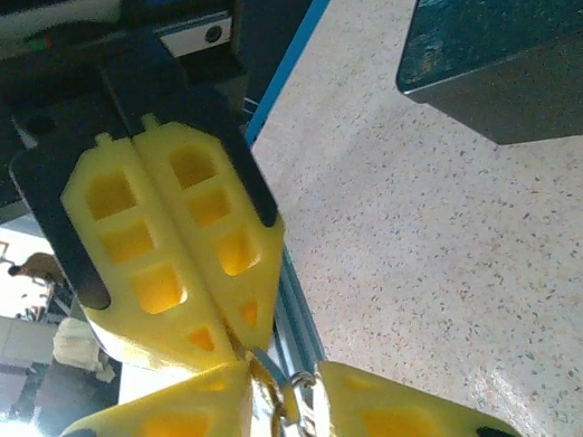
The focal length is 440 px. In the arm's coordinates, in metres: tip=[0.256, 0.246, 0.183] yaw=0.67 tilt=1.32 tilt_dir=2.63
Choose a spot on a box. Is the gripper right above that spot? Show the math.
Box: at (521, 37)
Spot straight below the gripper: (282, 382)
Error right in the picture ~ 0.051 m
Error up in the picture ~ 0.142 m
Picture right, in the arm's axes = (cos(yaw), sin(yaw)) = (cos(0.67), sin(0.67)) = (0.784, 0.621)
Picture up, in the arm's axes = (-sin(yaw), cos(yaw)) = (-0.621, 0.784)
Move = error right * picture right + error up * picture up = 0.051 * (0.784, 0.621) + 0.142 * (-0.621, 0.784) = (-0.048, 0.143) m
Target = tip + move = (0.256, 0.246) + (-0.048, 0.143) = (0.208, 0.389) m
Distance to move = sqrt((-0.048)**2 + 0.143**2) = 0.151 m
Lined up (within 0.02 m)? 0.151 >= 0.02, so no
